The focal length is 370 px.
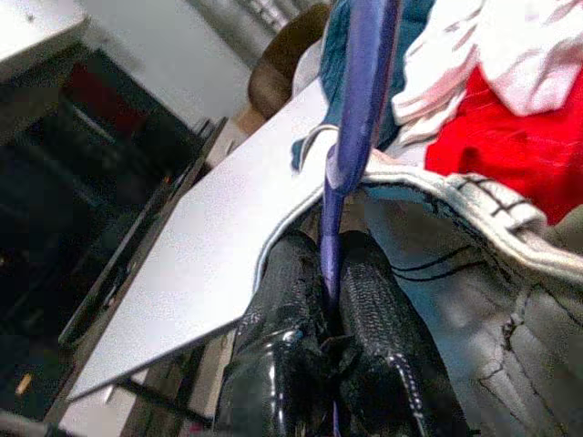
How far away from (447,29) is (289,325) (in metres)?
0.386

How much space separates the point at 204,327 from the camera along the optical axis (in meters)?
0.549

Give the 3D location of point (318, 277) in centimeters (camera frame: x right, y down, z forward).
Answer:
(0.5, 1.3, 7.4)

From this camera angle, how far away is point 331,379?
0.062 meters

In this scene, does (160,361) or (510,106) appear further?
(160,361)

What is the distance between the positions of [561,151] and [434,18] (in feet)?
0.655

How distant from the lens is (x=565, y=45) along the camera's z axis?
25.0 cm

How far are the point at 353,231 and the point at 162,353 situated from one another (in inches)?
24.11

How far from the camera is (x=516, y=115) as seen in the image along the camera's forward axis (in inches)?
11.73

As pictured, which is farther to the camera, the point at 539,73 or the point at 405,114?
the point at 405,114

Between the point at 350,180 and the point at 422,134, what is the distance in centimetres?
34.7

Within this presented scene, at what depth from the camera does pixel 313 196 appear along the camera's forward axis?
8.8 cm

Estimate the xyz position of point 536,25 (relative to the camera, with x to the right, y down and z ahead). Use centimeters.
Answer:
(17.6, -13.4, 26.5)

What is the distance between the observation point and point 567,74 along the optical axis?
25.0 centimetres

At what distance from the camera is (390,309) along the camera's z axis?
63 mm

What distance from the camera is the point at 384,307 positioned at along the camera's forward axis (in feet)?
0.206

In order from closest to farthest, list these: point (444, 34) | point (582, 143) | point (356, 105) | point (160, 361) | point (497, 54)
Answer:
point (356, 105), point (582, 143), point (497, 54), point (444, 34), point (160, 361)
